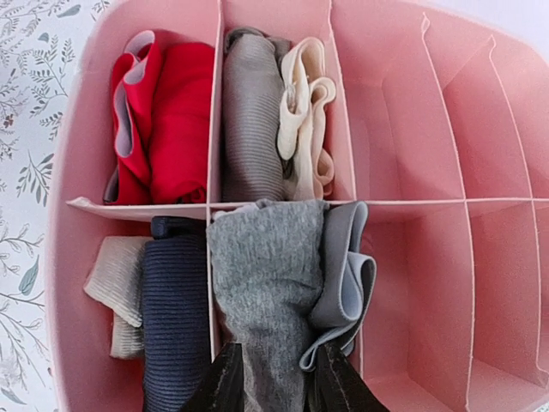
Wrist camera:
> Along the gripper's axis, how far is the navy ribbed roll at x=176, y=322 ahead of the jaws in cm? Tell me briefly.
Estimated 1.9 cm.
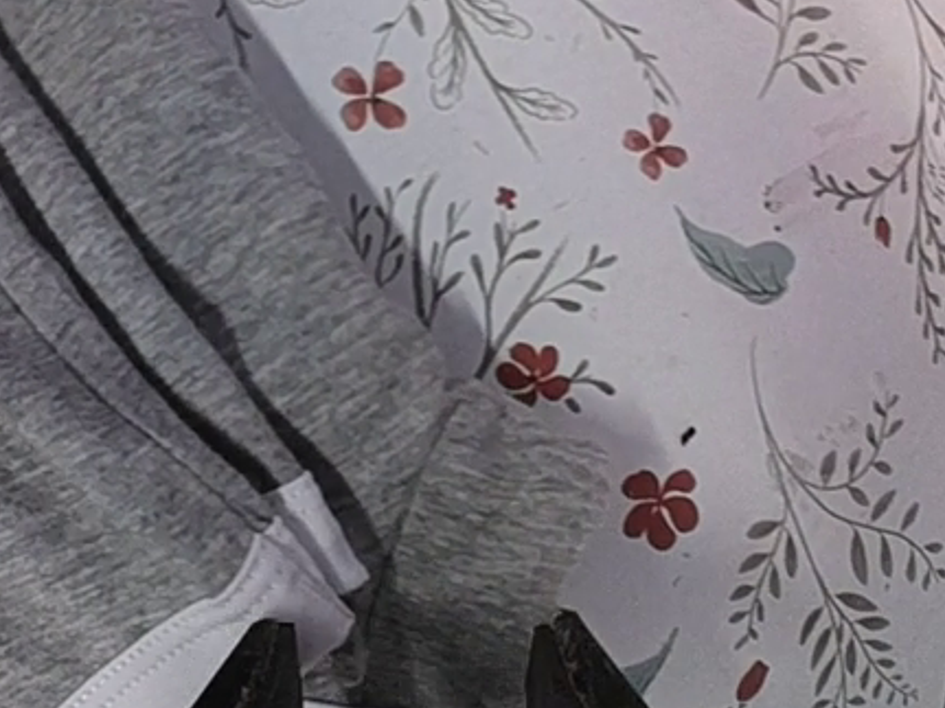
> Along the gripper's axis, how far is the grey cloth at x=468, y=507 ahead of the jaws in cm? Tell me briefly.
Estimated 1.8 cm.
